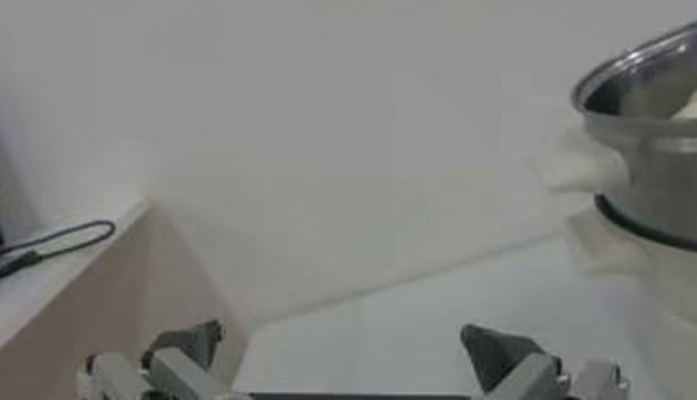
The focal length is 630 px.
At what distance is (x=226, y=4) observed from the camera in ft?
2.227

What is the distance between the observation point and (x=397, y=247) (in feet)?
2.448

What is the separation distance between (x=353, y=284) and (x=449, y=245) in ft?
0.403

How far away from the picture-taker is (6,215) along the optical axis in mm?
761

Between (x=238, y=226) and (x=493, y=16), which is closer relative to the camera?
(x=493, y=16)

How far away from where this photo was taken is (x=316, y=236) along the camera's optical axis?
29.45 inches

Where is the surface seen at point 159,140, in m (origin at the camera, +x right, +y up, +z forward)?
(-0.221, 0.069, 0.726)

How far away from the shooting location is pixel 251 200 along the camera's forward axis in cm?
74.0

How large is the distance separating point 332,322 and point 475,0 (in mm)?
386

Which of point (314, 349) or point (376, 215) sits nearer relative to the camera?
point (314, 349)

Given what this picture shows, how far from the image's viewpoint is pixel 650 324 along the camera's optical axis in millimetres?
434

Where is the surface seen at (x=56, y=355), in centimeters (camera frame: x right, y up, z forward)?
(-38.5, -20.4, 81.6)

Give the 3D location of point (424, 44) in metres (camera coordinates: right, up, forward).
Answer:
(0.081, 0.167, 0.679)

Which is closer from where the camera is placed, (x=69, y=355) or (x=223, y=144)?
(x=223, y=144)

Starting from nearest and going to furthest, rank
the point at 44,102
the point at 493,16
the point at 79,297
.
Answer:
1. the point at 493,16
2. the point at 44,102
3. the point at 79,297

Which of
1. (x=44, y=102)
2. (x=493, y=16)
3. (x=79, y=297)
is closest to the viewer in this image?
(x=493, y=16)

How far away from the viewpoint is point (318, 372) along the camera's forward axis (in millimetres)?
637

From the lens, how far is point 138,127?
72.3 cm

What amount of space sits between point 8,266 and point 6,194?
0.194m

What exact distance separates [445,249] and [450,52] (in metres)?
0.225

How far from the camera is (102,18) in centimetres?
69.0

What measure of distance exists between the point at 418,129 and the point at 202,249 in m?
0.297

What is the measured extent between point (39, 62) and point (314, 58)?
32.2 cm
